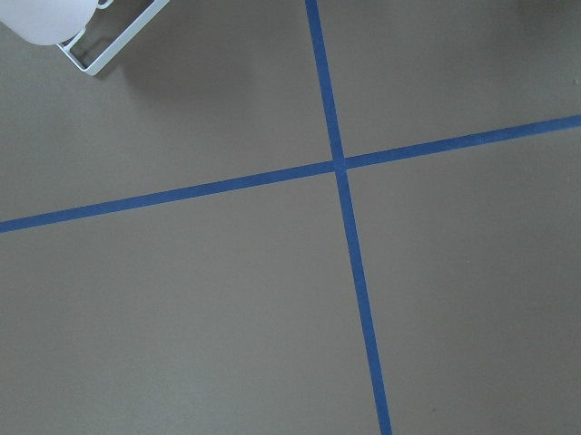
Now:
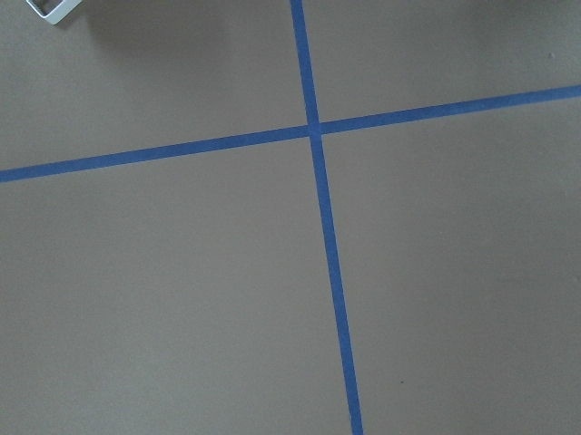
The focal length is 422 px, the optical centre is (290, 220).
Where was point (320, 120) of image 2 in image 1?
[345, 156]
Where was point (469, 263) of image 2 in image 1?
[498, 290]
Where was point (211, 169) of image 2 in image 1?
[242, 205]
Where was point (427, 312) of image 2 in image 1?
[456, 339]
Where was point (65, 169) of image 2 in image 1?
[107, 209]
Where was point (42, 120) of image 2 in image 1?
[84, 165]
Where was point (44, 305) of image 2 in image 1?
[91, 337]
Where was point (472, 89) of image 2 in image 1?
[495, 119]
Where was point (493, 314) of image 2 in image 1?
[524, 341]
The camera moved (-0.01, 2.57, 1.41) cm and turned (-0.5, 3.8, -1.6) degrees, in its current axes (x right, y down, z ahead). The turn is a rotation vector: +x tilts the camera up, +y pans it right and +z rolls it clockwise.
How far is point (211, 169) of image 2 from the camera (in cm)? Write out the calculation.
In image 1: (242, 205)
Lens distortion: small
With the camera's turn undone = (242, 205) rotated by (0.5, -3.8, 1.6) degrees = (214, 199)
Disparity in y = 199 - 169 = 30 px
Pixels from centre = 199 - 220 = -21 px
Depth = (focal length * move down - pixels from centre * move ahead) / disparity = (422 * 2.57 - (-21) * 1.41) / 30 = (1084.54 - (-29.61)) / 30 = 1114.15 / 30 = 37.1 cm
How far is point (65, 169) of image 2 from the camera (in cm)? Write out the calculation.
In image 1: (107, 209)
Lens distortion: small
With the camera's turn undone = (107, 209) rotated by (0.5, -3.8, 1.6) degrees = (73, 199)
Disparity in y = 199 - 169 = 30 px
Pixels from centre = 199 - 220 = -21 px
Depth = (focal length * move down - pixels from centre * move ahead) / disparity = (422 * 2.57 - (-21) * 1.41) / 30 = (1084.54 - (-29.61)) / 30 = 1114.15 / 30 = 37.1 cm
